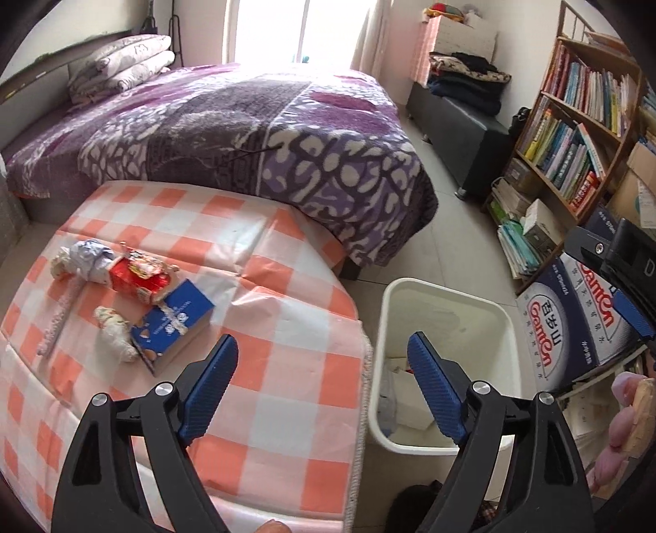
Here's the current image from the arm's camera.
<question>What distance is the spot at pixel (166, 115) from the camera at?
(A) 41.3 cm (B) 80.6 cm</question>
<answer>(A) 41.3 cm</answer>
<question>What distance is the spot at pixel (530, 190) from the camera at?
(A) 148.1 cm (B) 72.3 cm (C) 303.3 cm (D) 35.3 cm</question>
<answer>(B) 72.3 cm</answer>
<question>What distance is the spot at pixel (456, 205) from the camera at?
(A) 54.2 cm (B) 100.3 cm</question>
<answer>(B) 100.3 cm</answer>
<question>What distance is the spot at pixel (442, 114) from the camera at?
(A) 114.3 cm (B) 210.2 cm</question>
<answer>(A) 114.3 cm</answer>
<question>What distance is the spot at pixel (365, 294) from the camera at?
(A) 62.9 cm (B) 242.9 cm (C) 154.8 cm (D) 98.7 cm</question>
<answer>(A) 62.9 cm</answer>
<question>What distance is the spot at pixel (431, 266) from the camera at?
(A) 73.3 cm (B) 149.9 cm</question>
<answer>(A) 73.3 cm</answer>
